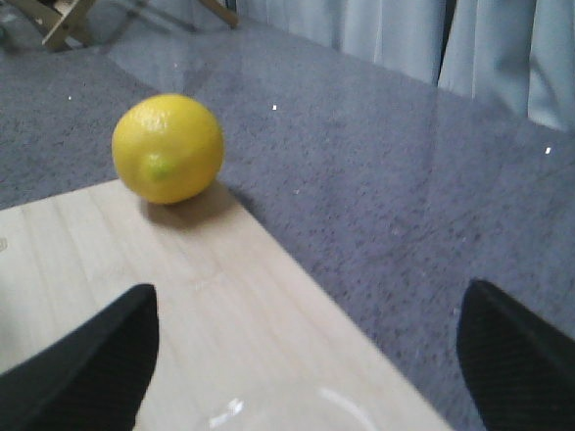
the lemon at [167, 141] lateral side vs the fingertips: Left.
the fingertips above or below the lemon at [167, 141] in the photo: Below.
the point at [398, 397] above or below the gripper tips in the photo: Below.
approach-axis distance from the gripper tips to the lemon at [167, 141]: 6 in.
